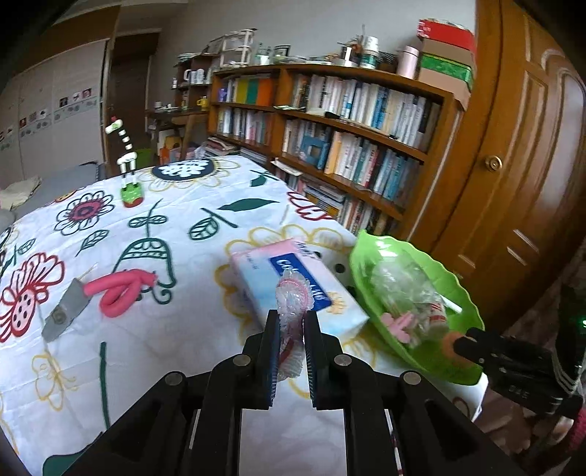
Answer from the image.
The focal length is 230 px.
Q1. Determine the additional camera distance of the bookshelf at (348, 128) over the flowered quilt at (176, 205). Say it as you would aloud.
A1. Eighteen inches

Q2. Determine the additional camera distance of the small green-and-white toy at (130, 183) over the pink foam roll at (119, 289). Say it as you would aloud.
A2. Four inches

Q3. Determine the additional camera distance of pixel (126, 125) over pixel (234, 133). Say it as you would aloud.
A3. Fifty-eight inches

Q4. Determine the additional camera distance of pixel (466, 235) over pixel (169, 345). Say it as you would aloud.
A4. Twenty-four inches

